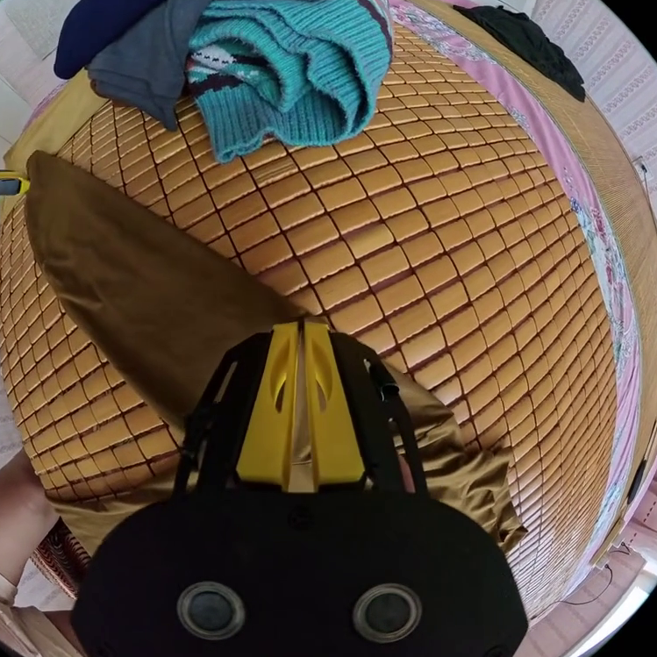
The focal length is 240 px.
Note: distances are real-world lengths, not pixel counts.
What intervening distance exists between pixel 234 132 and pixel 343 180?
9.4cm

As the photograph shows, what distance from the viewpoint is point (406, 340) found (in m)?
0.173

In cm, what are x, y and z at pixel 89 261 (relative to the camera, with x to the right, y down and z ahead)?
(-20.1, -5.6, 14.0)

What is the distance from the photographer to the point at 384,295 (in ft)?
0.561

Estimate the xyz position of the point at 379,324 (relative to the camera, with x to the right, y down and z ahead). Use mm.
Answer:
(36, -3, 170)

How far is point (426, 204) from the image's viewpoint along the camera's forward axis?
7.06 inches

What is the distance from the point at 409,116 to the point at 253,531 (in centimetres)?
30.6

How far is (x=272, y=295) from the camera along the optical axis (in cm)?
16.0

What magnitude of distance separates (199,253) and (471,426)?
0.252m

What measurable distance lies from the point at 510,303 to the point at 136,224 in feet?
1.074

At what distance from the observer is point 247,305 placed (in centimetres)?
15.8

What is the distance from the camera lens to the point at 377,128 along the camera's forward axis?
0.179 meters

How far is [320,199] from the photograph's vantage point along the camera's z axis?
0.168 m

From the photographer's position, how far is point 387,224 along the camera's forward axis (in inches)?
6.83

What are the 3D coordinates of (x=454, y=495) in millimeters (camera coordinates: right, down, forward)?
(113, 143, 171)

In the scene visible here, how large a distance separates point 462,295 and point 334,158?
14.9 cm

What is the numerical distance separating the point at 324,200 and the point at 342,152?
0.170 ft

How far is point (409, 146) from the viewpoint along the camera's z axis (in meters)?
0.180
